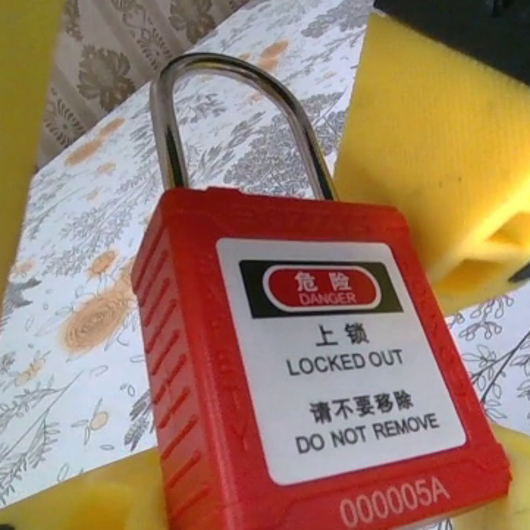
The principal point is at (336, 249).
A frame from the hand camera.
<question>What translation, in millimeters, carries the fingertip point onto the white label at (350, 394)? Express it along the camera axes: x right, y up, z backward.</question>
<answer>(0, 17, 24)</answer>
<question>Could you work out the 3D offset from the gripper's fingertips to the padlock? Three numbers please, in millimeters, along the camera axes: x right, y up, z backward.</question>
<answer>(-3, 14, 28)</answer>
